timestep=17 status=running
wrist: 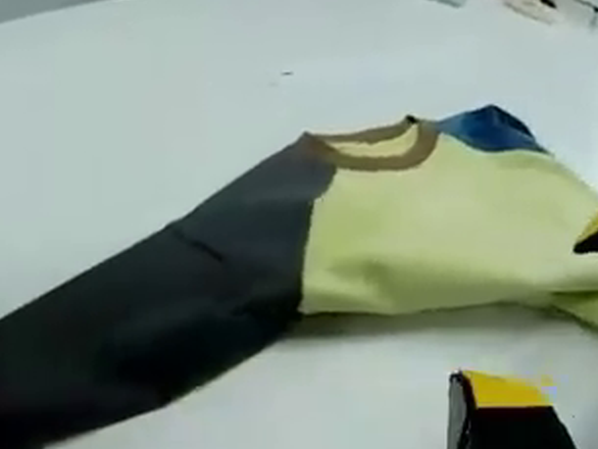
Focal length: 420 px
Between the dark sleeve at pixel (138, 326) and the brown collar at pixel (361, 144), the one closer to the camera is the dark sleeve.
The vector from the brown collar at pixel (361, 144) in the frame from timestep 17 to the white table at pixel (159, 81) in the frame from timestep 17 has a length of 240 millimetres.
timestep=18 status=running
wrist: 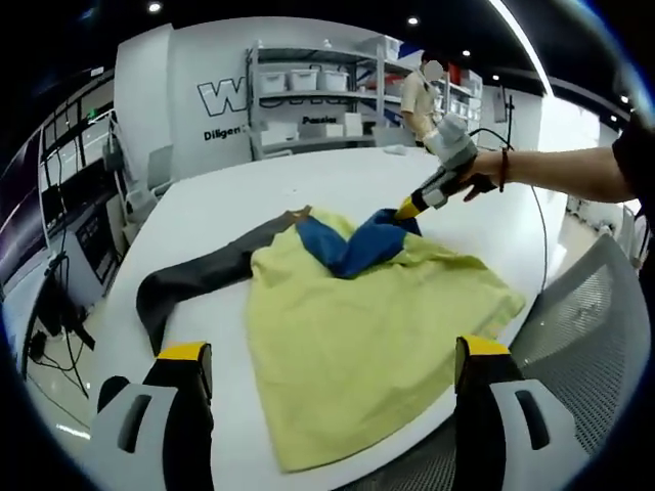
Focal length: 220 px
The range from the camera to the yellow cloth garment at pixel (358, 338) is 234 millimetres.
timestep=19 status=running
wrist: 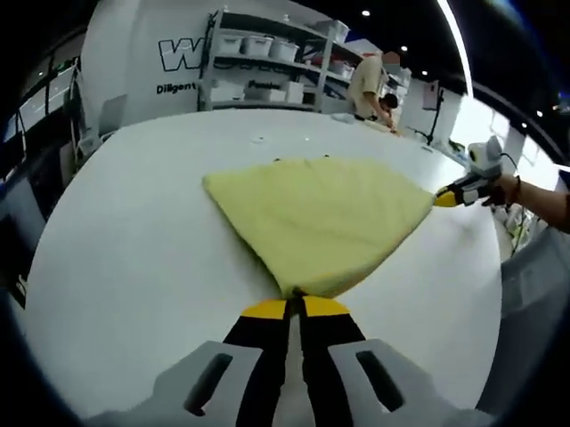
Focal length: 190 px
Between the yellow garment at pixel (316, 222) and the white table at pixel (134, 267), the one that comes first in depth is the white table.
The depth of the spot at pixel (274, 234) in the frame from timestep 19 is 169 millimetres.
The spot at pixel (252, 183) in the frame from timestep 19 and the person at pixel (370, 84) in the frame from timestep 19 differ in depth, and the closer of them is the spot at pixel (252, 183) in the frame from timestep 19.
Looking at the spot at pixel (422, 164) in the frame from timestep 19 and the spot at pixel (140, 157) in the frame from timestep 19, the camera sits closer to the spot at pixel (140, 157) in the frame from timestep 19.
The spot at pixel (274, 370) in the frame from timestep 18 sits 192 millimetres from the camera.
